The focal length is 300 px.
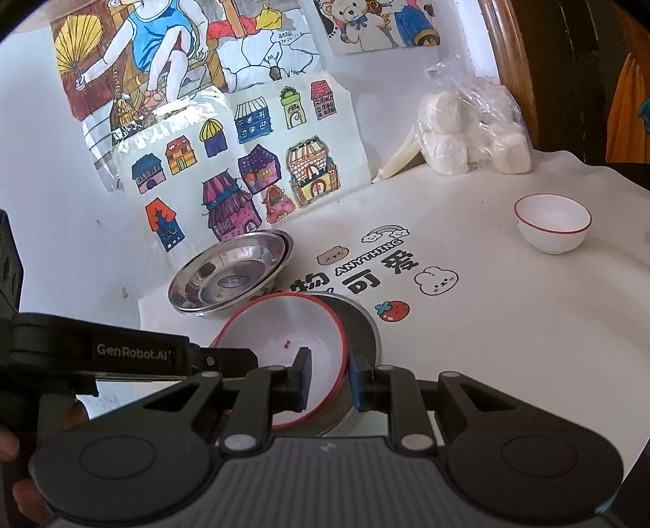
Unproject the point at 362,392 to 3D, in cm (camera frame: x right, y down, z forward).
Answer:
(1.2, 3.8, 9.7)

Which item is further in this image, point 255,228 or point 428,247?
point 255,228

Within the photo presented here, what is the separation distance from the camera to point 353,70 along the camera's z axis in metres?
0.41

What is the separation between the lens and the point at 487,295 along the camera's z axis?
236mm

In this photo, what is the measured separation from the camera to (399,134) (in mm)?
491

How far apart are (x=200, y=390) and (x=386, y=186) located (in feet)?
1.51

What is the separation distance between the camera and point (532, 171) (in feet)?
1.30

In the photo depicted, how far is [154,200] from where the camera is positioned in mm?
373

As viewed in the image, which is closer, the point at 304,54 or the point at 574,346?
the point at 574,346

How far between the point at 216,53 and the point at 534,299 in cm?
48.9

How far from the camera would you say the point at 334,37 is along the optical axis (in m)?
0.37

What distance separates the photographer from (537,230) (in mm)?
228

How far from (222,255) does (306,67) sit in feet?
1.04

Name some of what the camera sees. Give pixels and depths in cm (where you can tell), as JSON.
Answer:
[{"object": "grey steel dish", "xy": [365, 321], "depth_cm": 16.7}, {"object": "small red-rimmed white bowl", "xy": [552, 228]}]

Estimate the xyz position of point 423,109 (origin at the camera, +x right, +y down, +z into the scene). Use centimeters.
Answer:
(15.3, -27.9, 41.1)

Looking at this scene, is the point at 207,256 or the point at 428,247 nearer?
the point at 428,247

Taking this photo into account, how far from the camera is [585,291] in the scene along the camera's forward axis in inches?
7.62

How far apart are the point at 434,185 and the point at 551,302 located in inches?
11.78
